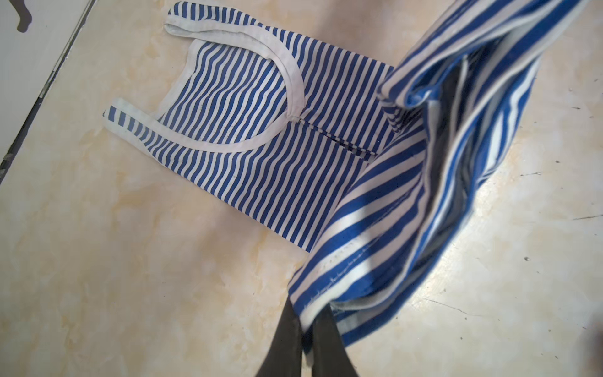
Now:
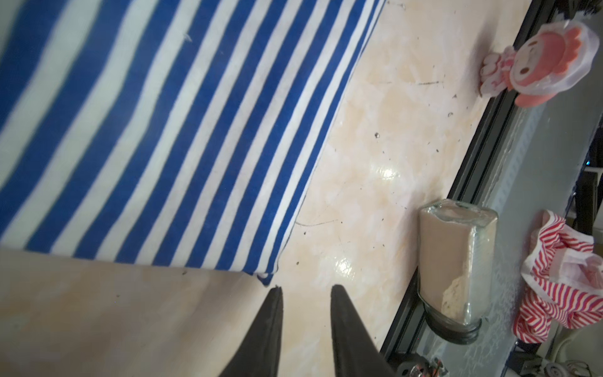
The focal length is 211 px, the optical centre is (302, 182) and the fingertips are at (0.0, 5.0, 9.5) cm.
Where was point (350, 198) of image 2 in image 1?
[505, 303]
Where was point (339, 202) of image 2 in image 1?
[494, 303]
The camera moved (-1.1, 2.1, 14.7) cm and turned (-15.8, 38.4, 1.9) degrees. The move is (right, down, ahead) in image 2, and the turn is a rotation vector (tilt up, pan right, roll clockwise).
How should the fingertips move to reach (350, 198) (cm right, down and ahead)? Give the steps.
Same point in image 1: (505, 303)
Lens distortion: small
With the camera's turn undone = (505, 303) rotated by (15.8, -38.4, -1.9) degrees = (317, 210)
Disparity in x = 317 − 350 = -33 px
Pixels from centre = 317 − 302 = 15 px
Depth = (focal length × move right − pixels from centre × move ahead) / disparity = (211 × (-1.1) − 15 × 14.7) / (-33) = (-232.1 − 220.5) / (-33) = -452.6 / (-33) = 13.7 cm
Right of the camera = (x − centre x) × depth / focal length = (350 − 302) × 13.7 / 211 = 3.1 cm
Down from the camera = (y − centre y) × depth / focal length = (198 − 182) × 13.7 / 211 = 1.0 cm
From the fingertips = (right, down, depth) − fingertips = (3.1, 1.0, 13.7) − (0.0, 5.0, 9.5) = (3.1, -4.0, 4.2) cm
Is that point where the fingertips would close? no
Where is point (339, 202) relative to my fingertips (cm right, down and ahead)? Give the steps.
Same point in image 1: (494, 303)
Lens distortion: small
With the camera's turn undone = (494, 303) rotated by (15.8, -38.4, -1.9) degrees = (311, 211)
Disparity in x = 311 − 339 = -28 px
Pixels from centre = 311 − 302 = 9 px
Depth = (focal length × move right − pixels from centre × move ahead) / disparity = (211 × (-1.1) − 9 × 14.7) / (-28) = (-232.1 − 132.3) / (-28) = -364.4 / (-28) = 13.0 cm
Right of the camera ≈ 2.2 cm
Down from the camera ≈ 1.1 cm
From the fingertips = (right, down, depth) − fingertips = (2.2, 1.1, 13.0) − (0.0, 5.0, 9.5) = (2.2, -3.9, 3.5) cm
Is that point where the fingertips would close? no
